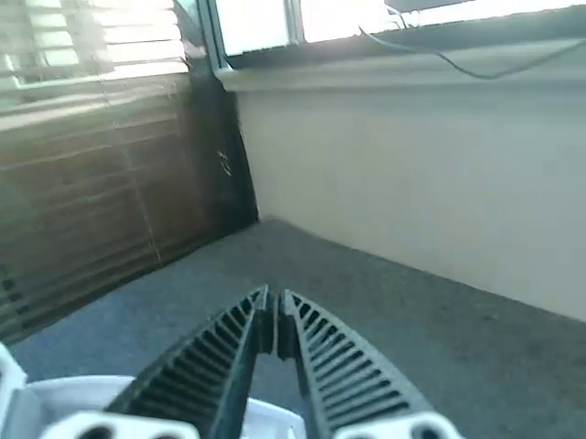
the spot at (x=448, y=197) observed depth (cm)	48.0
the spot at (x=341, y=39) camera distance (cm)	47.4
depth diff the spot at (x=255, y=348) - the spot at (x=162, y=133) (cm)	-55.1
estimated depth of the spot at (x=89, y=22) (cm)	57.6
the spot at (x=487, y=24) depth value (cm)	36.5
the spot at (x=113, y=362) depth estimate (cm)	46.4
